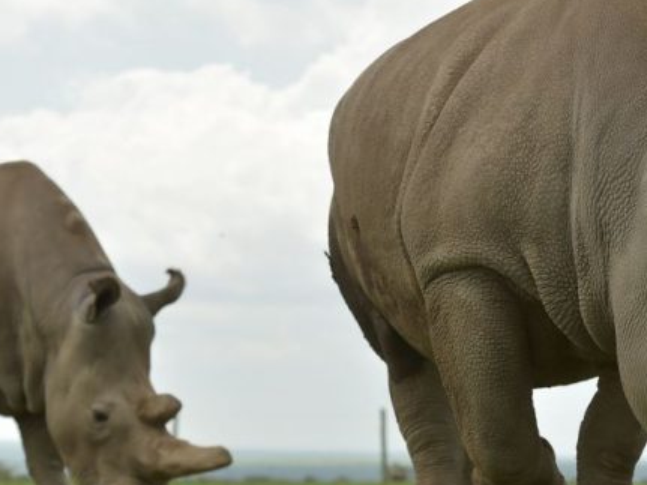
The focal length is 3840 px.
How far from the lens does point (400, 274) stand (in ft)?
62.3

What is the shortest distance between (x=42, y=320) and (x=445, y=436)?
10009 mm

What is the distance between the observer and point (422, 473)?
21.0 m

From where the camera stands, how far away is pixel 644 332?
15069 mm

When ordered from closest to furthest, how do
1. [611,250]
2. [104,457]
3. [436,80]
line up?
[611,250] → [436,80] → [104,457]

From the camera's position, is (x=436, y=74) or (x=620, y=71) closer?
(x=620, y=71)

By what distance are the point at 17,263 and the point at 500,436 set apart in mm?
14804

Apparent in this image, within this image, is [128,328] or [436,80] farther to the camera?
[128,328]

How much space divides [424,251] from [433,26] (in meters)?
3.80

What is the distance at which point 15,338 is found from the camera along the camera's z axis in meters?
31.2

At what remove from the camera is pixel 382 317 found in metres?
21.4

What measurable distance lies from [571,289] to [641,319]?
1.46 meters

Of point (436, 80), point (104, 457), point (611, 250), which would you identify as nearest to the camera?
point (611, 250)

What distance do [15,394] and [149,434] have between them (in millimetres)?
1951

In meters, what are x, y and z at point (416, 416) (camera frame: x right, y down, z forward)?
(0.52, 0.97, 21.31)

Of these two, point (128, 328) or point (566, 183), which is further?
point (128, 328)

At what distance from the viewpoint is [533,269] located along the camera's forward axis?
16.7m

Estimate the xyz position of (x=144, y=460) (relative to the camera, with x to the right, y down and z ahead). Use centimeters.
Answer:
(-136, 165, 2919)

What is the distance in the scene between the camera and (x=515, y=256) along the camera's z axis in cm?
1690

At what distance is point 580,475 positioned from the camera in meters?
18.0

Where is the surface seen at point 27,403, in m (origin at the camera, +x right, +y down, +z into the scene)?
(-2.40, 1.30, 31.14)

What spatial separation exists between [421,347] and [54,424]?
1064cm

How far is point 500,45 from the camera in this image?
18.1 m
